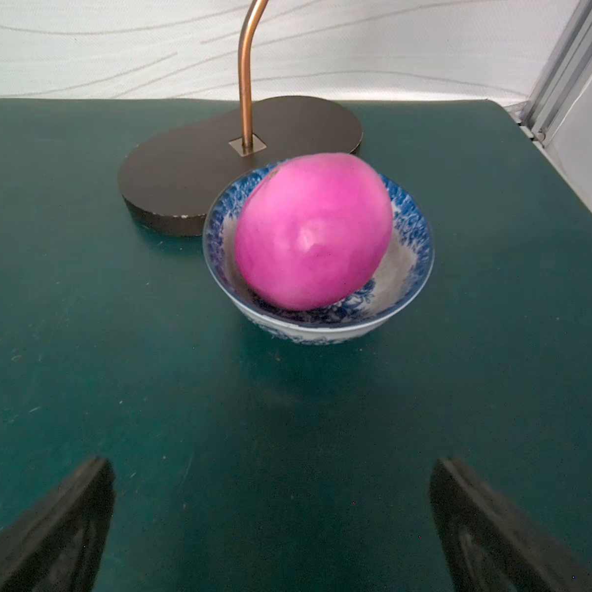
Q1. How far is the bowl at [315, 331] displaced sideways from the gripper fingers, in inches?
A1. right: 1 in

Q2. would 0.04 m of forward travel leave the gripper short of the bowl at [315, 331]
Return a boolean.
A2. true

